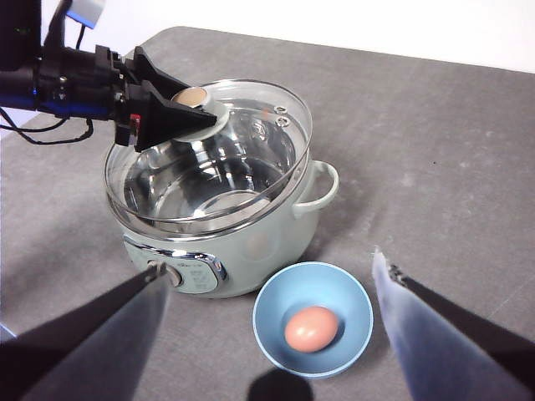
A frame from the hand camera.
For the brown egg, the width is 0.055m.
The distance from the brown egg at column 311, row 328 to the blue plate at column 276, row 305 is 0.051m.
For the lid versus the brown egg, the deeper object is the lid.
